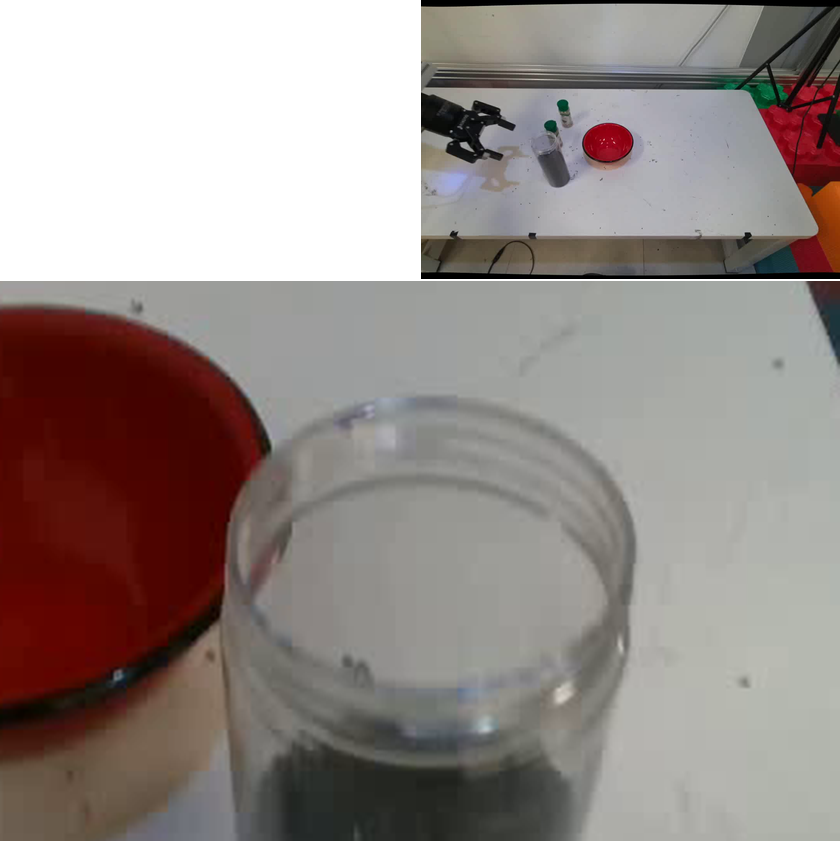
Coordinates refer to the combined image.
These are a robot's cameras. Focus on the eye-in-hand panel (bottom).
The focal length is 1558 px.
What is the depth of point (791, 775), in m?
0.418
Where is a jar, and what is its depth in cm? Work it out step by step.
Position in the image: (430, 798)
Opposite edges: (233, 779), (588, 802)
Span in the image = √((588 - 233)² + (802 - 779)²) = 356 px
Physical span ≈ 5.8 cm
Depth = focal length × physical span / span in the image = 1558 × 5.8 / 356 = 25.4 cm
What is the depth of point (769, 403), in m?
0.501
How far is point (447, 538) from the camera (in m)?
0.251
